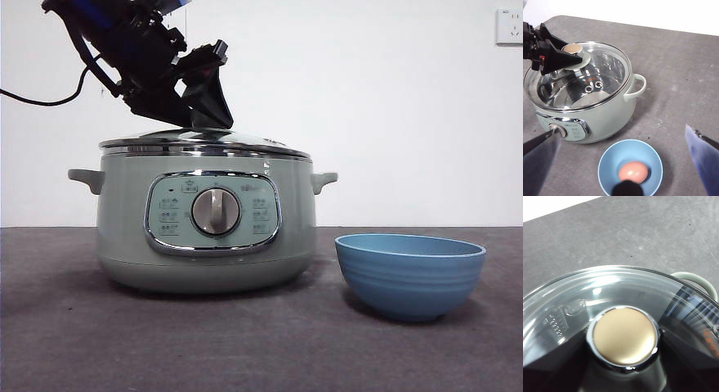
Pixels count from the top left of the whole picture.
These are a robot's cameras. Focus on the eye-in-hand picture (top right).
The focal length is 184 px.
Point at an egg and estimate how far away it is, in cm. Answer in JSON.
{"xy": [633, 171], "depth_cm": 35.6}
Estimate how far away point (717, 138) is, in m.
0.425
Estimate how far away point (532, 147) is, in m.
0.096
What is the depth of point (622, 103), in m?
0.391
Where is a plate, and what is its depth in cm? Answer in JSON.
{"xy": [607, 164], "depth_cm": 37.0}
